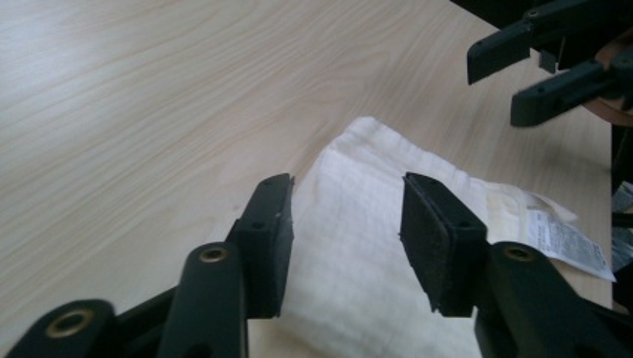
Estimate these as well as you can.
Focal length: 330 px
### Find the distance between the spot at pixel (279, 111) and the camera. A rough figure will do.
roughly 24cm

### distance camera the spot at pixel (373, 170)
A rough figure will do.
roughly 21cm

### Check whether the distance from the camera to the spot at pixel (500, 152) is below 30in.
yes

